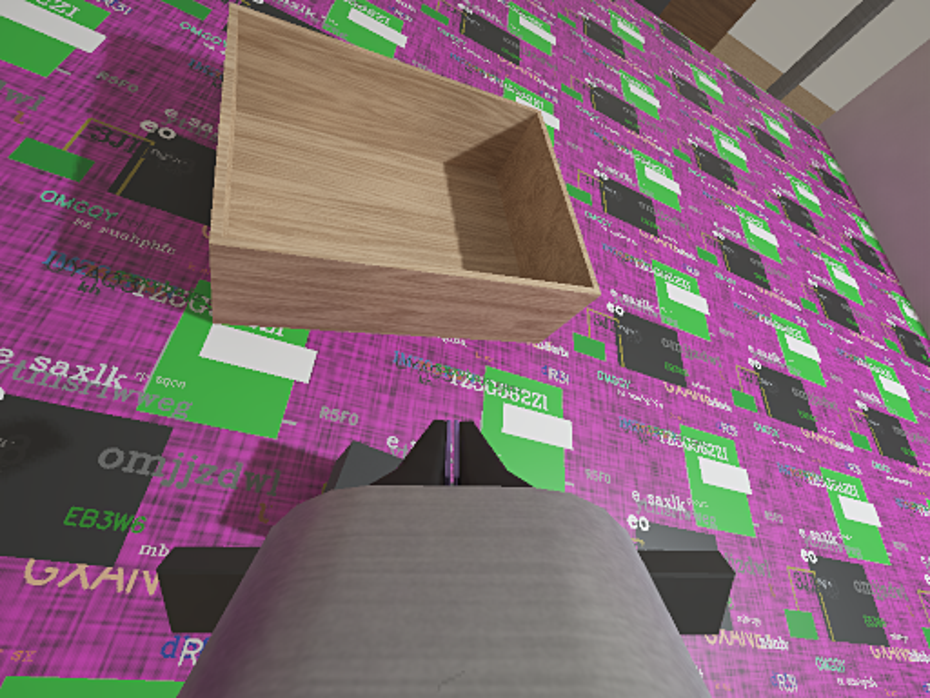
In end-effector terms, how much left/right and up/down until the tool tip points at the bin located at (384, 193)? Roughly is fine. Answer: 5 centimetres to the left, then 7 centimetres up
In the wrist camera image, what side-to-side and up-down translation aligns the tool tip with point (142, 239)? Roughly is fine. Answer: 17 centimetres to the left, then 4 centimetres up
Lateral shift needed to align the end effector with point (634, 431)? Roughly is fine. Answer: 13 centimetres to the right
How far off is point (638, 313) from the hand's fingertips? Roughly is fine. Answer: about 32 centimetres
